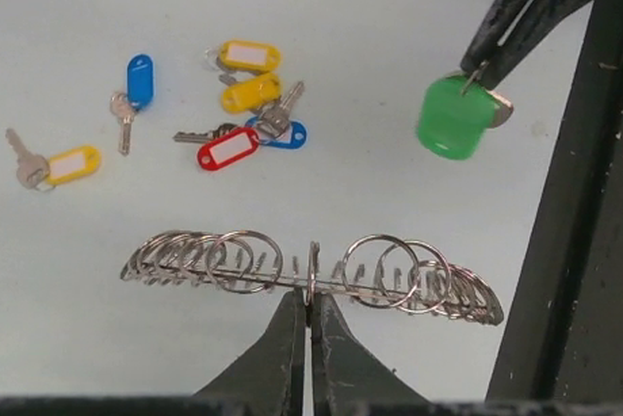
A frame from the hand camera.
Input: Suppose the image is rotated so its right edge becomes the top edge. Would the tag seen at (239, 144) be above or below the green-tagged key seen at (459, 110)?
Output: Below.
Input: To focus on the tag seen at (239, 144) instead of the green-tagged key seen at (459, 110), should a photographer set the lens farther or nearer?
Output: Farther.
Input: In a Ken Burns effect going from the green-tagged key seen at (459, 110) to the tag seen at (239, 144), does the view drift left or right?
Output: Left.
Input: For the tag seen at (239, 144) and the green-tagged key seen at (459, 110) to be equally far from the camera by moving only the tag seen at (239, 144), should the tag seen at (239, 144) go away from the camera or toward the camera?
Output: Toward the camera.
